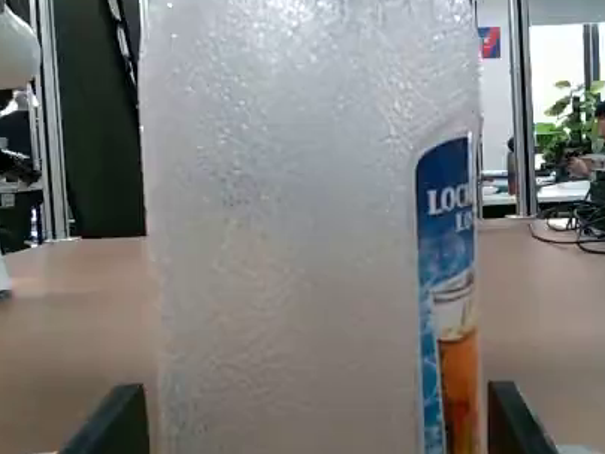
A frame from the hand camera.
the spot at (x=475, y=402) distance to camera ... 14 cm
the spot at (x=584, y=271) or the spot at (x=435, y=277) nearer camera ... The spot at (x=435, y=277)
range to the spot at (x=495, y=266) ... 84 cm
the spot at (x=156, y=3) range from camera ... 13 cm
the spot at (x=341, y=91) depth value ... 12 cm
